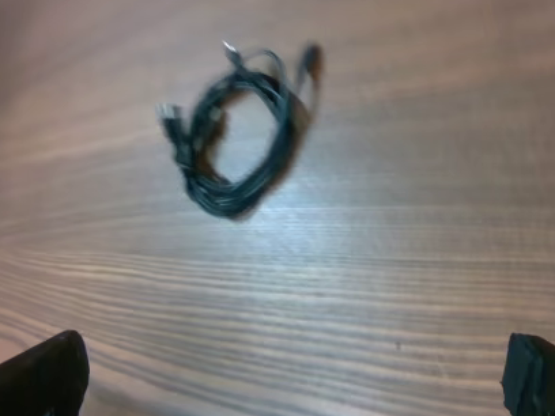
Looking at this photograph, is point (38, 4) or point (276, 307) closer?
point (276, 307)

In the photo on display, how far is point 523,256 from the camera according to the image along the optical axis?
0.853 ft

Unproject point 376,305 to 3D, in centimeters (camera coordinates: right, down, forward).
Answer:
(7.0, 6.8, 30.9)

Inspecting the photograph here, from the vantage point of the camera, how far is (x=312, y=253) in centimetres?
34.5

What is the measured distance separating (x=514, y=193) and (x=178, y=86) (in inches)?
13.74

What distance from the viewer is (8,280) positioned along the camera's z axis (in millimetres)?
602

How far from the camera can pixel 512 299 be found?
260mm

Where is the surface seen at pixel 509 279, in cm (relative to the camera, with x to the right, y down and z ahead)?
(14.2, 4.4, 26.2)

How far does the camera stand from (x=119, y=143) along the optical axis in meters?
0.517

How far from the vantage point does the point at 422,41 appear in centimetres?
32.1

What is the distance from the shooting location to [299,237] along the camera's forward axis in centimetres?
35.4

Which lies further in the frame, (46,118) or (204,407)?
(46,118)

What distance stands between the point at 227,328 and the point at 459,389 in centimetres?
19.0

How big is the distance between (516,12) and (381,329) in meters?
0.236

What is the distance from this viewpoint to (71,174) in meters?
0.562

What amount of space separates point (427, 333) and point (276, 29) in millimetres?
294

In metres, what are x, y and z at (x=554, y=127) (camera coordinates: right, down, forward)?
(0.172, -0.050, 0.261)

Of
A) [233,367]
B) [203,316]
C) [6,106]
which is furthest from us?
[6,106]

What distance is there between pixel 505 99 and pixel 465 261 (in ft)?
0.362

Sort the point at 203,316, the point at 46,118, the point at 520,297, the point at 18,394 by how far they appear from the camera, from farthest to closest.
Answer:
the point at 46,118
the point at 203,316
the point at 520,297
the point at 18,394

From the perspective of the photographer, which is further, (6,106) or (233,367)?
(6,106)

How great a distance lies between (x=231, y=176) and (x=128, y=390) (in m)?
0.230

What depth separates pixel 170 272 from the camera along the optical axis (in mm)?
431
